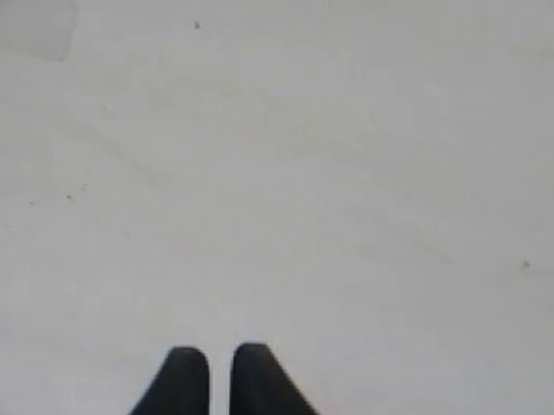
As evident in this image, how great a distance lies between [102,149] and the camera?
260 mm

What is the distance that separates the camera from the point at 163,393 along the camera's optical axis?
95 millimetres

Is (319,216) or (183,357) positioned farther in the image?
(319,216)

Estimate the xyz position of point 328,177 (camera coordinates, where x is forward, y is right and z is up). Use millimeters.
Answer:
(263, 18, 10)

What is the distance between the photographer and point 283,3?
28.1cm

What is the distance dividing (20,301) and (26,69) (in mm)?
86

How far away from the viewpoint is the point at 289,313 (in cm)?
24.9

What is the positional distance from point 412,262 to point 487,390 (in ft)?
0.154

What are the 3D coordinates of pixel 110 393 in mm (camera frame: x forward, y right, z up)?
(238, -55, -61)

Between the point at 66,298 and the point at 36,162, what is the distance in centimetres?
5.1

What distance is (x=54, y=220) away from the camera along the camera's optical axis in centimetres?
25.2

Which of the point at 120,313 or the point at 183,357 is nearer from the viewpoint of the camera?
the point at 183,357

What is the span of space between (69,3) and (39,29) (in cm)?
1.5

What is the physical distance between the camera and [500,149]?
0.271 metres

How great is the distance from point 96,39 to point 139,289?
96 millimetres

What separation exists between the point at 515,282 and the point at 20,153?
0.177 metres

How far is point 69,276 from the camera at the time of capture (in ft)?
0.811

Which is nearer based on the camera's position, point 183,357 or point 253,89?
point 183,357

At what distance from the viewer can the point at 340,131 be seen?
0.881 feet

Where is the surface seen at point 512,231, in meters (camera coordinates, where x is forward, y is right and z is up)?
(0.263, 0.079, -0.008)

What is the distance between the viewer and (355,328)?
0.819 ft
